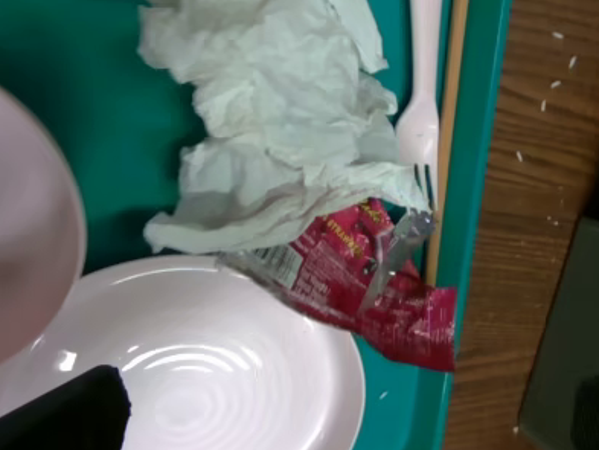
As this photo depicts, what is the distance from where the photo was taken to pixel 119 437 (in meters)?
0.099

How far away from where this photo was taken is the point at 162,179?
0.737ft

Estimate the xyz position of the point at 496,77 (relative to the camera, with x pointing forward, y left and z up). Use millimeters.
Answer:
(228, -94, 71)

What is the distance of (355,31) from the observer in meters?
0.177

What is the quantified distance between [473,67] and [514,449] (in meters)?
0.277

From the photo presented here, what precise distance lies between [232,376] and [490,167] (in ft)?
0.586

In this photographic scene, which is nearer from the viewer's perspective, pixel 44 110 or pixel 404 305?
pixel 44 110

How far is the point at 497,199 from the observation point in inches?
10.75

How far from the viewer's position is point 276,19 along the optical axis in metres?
0.162

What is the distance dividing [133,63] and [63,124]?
3.7 cm

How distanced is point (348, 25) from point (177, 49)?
0.061 m

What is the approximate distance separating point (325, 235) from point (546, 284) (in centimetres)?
16.3

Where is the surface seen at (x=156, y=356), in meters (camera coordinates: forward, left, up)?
(0.252, 0.069, -0.064)

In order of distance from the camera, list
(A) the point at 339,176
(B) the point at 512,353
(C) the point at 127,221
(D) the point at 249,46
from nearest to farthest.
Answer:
1. (D) the point at 249,46
2. (A) the point at 339,176
3. (C) the point at 127,221
4. (B) the point at 512,353

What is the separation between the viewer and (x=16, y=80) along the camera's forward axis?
0.658ft

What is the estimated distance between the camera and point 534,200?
0.280 metres

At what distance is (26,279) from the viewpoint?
8.25 inches

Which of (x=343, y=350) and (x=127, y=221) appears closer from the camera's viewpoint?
(x=127, y=221)

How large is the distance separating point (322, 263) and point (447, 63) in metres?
0.114

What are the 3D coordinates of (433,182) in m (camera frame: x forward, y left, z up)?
(0.249, -0.069, 0.022)

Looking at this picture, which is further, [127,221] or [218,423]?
[218,423]

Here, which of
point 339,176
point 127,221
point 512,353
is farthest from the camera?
point 512,353

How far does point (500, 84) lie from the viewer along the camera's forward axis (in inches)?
9.82
